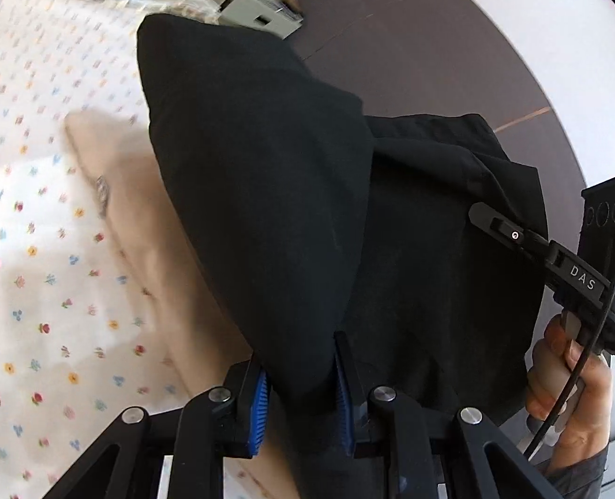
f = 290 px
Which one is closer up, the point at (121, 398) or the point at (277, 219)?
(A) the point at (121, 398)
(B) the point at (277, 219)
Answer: B
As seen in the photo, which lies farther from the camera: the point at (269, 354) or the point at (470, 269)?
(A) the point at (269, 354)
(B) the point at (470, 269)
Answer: B
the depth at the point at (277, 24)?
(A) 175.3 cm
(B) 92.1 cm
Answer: B
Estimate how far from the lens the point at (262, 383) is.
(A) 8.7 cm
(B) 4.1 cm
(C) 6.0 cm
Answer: A
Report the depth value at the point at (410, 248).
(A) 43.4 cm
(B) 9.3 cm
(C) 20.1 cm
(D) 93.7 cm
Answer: C
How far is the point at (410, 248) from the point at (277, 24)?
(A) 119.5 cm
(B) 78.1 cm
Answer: A
